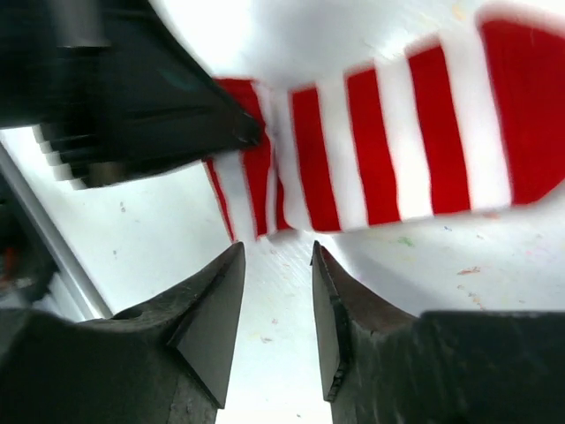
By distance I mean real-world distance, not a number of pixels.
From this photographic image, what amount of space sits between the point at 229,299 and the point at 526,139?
0.135 meters

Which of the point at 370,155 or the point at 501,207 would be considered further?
the point at 370,155

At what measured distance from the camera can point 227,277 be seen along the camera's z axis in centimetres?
11.3

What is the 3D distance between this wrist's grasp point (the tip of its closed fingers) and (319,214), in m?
0.049

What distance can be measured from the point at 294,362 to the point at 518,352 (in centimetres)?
19.6

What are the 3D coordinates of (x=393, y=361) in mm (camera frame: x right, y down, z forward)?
(13, 19, 44)

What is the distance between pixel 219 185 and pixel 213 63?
0.091 m

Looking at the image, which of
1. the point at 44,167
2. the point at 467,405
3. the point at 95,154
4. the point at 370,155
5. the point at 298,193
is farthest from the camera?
the point at 44,167

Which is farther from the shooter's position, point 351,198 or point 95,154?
point 351,198

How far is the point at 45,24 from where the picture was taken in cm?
10.2

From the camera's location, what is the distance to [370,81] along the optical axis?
17.9cm

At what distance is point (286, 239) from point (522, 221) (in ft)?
0.394

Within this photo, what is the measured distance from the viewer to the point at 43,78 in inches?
4.30

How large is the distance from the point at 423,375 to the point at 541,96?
0.498ft

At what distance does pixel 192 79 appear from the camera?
152 millimetres

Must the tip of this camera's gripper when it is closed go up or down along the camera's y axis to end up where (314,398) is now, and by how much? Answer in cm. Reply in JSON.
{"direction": "down", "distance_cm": 9.3}

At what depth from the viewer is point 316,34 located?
196 mm

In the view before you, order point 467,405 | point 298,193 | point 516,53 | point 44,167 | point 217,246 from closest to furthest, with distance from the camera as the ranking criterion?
point 467,405
point 516,53
point 298,193
point 217,246
point 44,167

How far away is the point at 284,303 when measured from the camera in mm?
211

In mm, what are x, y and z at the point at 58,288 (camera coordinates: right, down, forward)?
(-227, 77, 337)

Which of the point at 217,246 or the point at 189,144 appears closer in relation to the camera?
the point at 189,144

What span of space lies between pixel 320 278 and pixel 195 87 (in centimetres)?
10.3

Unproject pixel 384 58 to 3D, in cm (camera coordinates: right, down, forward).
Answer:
(4.9, -7.8, 17.7)

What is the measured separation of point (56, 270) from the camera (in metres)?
0.337

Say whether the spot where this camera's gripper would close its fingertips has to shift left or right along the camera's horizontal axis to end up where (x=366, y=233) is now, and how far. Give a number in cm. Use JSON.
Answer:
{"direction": "right", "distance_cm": 4.6}

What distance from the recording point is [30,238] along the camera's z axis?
0.343 meters

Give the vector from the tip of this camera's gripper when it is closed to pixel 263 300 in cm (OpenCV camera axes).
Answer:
(-1.1, 3.9, 7.0)
